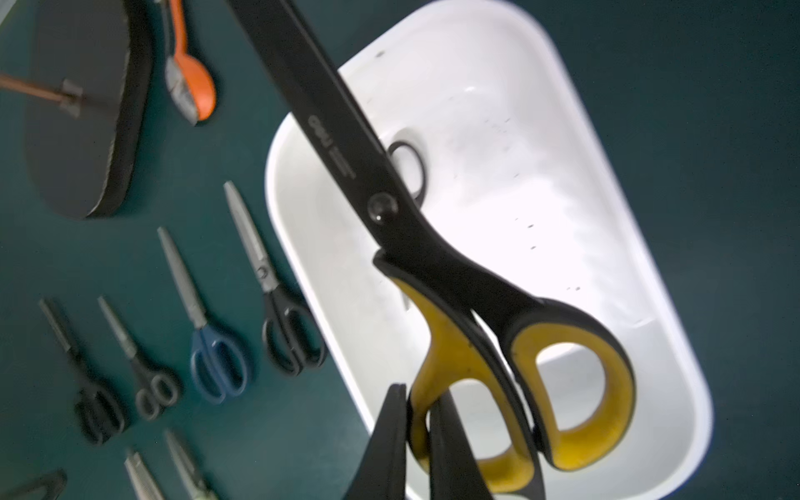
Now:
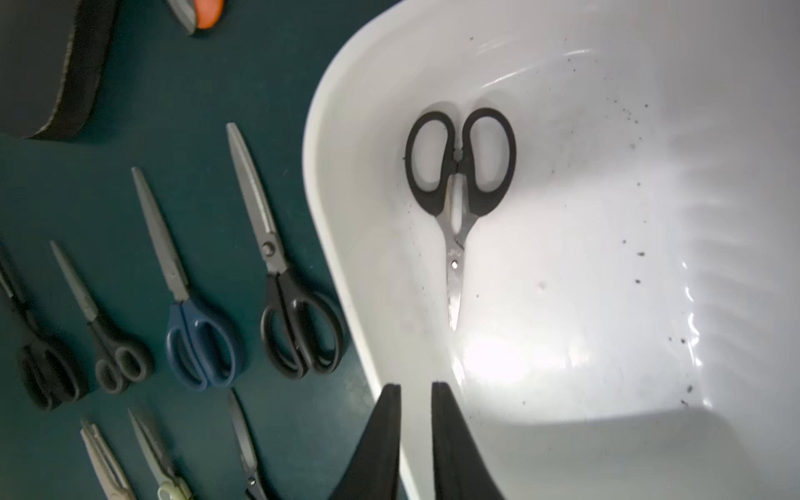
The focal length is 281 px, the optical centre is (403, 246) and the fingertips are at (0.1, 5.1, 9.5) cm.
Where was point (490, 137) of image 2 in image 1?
[407, 160]
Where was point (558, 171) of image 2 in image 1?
[459, 176]
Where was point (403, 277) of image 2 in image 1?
[360, 276]
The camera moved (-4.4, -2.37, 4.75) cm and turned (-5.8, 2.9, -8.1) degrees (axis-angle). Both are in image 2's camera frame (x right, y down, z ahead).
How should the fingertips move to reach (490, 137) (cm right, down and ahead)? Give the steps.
In image 1: (407, 160)
Lens distortion: small
Corrected for the turn = (407, 160) rotated by (5.8, -2.9, 8.1) degrees = (407, 128)
Parallax in x = 407 − 490 = -83 px
Pixels from centre = 407 − 403 = 4 px
Depth = (focal length × move right − pixels from centre × move ahead) ÷ parallax = (281 × (-4.4) − 4 × 4.75) ÷ (-83) = (-1236.4 − 19) ÷ (-83) = -1255.4 ÷ (-83) = 15.1 cm
Right of the camera ≈ 4.7 cm
Down from the camera ≈ -5.5 cm
From the fingertips = (right, down, depth) − fingertips = (4.7, -5.5, 15.1) − (0.1, 5.1, 9.5) = (4.6, -10.6, 5.6) cm
Between the fingers? no
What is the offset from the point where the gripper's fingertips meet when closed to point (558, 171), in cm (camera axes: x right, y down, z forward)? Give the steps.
In image 1: (459, 176)
Lens distortion: small
Corrected for the turn = (459, 176) rotated by (5.8, -2.9, 8.1) degrees = (457, 154)
Parallax in x = 457 − 558 = -101 px
Pixels from centre = 457 − 403 = 54 px
Depth = (focal length × move right − pixels from centre × move ahead) ÷ parallax = (281 × (-4.4) − 54 × 4.75) ÷ (-101) = (-1236.4 − 256.5) ÷ (-101) = -1492.9 ÷ (-101) = 14.8 cm
Right of the camera ≈ 8.1 cm
Down from the camera ≈ -3.7 cm
From the fingertips = (right, down, depth) − fingertips = (8.1, -3.7, 14.8) − (0.1, 5.1, 9.5) = (8.0, -8.8, 5.3) cm
Between the fingers? no
